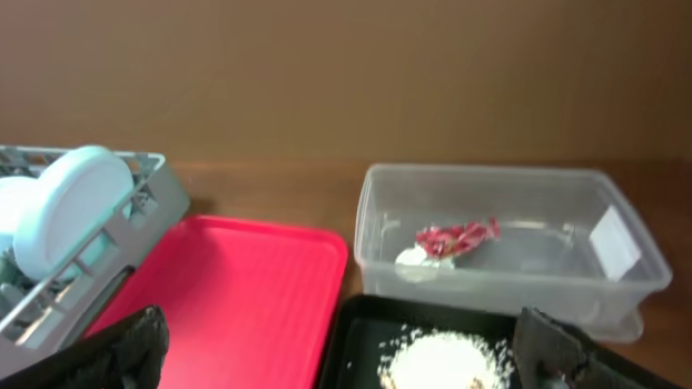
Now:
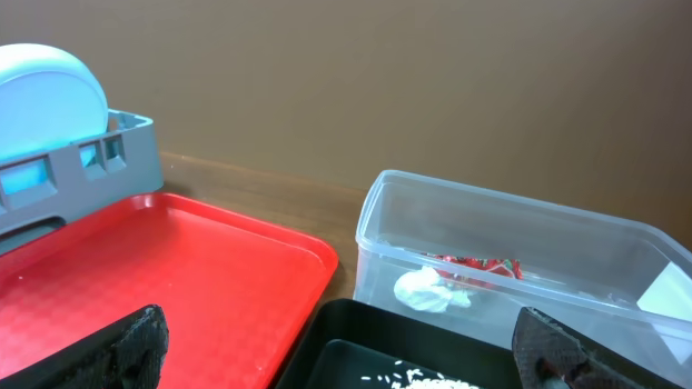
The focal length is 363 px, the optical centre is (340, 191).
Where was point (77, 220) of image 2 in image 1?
[142, 263]
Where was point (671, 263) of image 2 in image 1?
[611, 206]
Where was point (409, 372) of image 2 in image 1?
[413, 333]
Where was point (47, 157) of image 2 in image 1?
[104, 229]
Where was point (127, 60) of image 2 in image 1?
[118, 93]
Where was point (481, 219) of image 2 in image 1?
[458, 189]
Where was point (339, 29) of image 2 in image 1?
[302, 28]
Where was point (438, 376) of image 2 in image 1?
[433, 331]
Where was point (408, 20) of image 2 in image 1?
[365, 7]
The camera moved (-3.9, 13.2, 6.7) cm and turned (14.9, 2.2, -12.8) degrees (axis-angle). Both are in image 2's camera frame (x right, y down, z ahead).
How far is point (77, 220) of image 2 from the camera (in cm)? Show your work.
In image 1: (142, 263)
Lens distortion: small
With the camera's turn undone = (142, 263) rotated by (-14.9, -2.2, 12.8) degrees = (84, 317)
Shift in y = 317 − 220 = 97 px
Pixels from centre = 317 − 191 = 126 px
Depth = (focal length × move down − pixels from centre × move ahead) ÷ shift = (363 × 13.2 − 126 × 6.7) ÷ 97 = (4791.6 − 844.2) ÷ 97 = 3947.4 ÷ 97 = 40.7 cm
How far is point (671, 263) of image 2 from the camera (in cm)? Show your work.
In image 1: (611, 206)
Lens distortion: small
With the camera's turn undone = (611, 206) rotated by (-14.9, -2.2, 12.8) degrees = (586, 363)
Shift in y = 363 − 263 = 100 px
Pixels from centre = 363 − 191 = 172 px
Depth = (focal length × move down − pixels from centre × move ahead) ÷ shift = (363 × 13.2 − 172 × 6.7) ÷ 100 = (4791.6 − 1152.4) ÷ 100 = 3639.2 ÷ 100 = 36.4 cm
